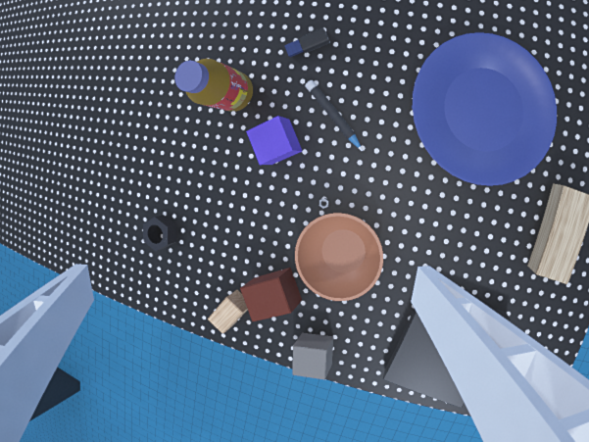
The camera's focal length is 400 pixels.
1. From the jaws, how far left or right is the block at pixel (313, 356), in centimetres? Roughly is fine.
Right by 6 centimetres
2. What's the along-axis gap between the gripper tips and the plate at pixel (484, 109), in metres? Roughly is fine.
Around 0.26 metres
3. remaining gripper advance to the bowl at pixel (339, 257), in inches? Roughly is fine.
Around 11 inches
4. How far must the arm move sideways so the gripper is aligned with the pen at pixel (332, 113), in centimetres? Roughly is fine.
Right by 8 centimetres
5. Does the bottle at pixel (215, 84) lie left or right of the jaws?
Left
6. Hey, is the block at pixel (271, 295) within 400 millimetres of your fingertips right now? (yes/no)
Yes
